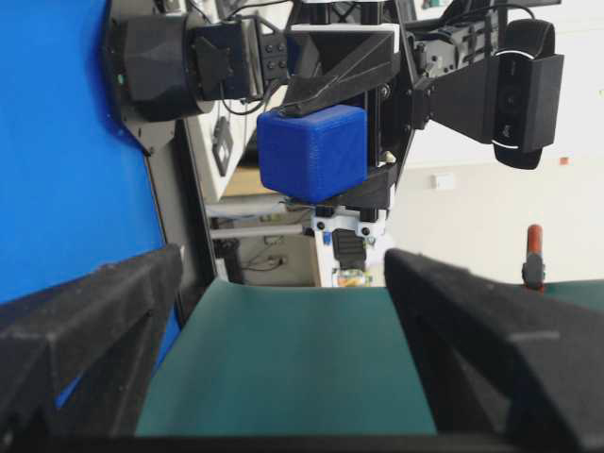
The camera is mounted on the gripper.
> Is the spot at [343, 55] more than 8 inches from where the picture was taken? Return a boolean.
true
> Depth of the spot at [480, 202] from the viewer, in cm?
325.8 centimeters
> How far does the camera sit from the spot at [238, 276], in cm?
309.3 centimeters
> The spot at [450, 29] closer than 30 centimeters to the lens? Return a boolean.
false
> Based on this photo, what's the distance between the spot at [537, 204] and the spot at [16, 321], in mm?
3384 millimeters
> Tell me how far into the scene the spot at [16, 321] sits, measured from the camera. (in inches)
3.8 inches
